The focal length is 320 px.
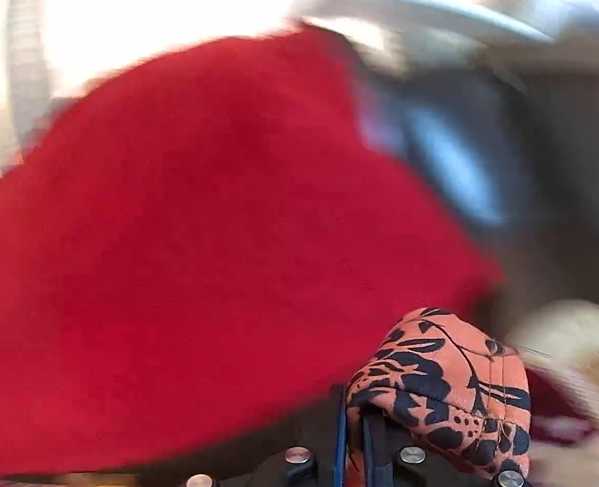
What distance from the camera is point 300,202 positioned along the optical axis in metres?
0.318

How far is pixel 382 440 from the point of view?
0.076 m

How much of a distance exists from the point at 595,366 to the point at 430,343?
0.663 ft

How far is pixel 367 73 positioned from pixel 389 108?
0.080 meters

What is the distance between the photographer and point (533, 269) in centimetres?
29.6

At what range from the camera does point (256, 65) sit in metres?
0.340

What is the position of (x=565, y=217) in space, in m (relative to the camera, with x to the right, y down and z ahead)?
(0.352, -0.057, 0.321)

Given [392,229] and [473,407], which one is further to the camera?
[392,229]

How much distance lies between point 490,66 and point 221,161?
471 millimetres

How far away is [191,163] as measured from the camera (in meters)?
0.336

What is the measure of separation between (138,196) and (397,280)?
0.305 m

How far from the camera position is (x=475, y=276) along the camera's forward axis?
30.3cm

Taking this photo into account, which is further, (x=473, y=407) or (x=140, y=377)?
(x=140, y=377)

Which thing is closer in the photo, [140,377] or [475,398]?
[475,398]

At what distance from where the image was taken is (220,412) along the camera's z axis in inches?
11.89

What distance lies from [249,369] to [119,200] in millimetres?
252

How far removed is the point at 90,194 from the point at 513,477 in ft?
1.497

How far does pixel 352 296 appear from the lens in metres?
0.306

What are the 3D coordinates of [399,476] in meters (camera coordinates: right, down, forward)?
(0.024, 0.059, 0.062)

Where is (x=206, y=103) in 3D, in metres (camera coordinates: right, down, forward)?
(-0.111, -0.167, 0.337)

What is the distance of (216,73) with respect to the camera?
0.339 metres
